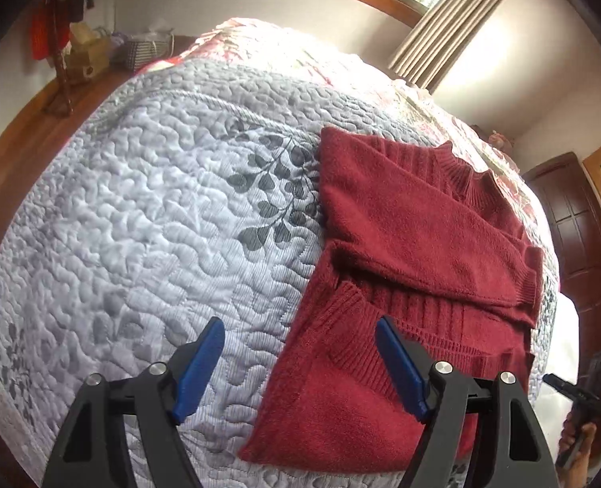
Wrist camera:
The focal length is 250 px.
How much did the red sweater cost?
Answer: Can't tell from the photo.
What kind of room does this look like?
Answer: It looks like a bedroom.
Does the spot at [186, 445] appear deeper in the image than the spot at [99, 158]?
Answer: Nope.
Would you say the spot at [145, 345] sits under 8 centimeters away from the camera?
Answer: Nope.
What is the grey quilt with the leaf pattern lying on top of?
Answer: The grey quilt is on top of bedding with a colourful floral print.
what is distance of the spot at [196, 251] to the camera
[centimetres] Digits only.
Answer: 19.8
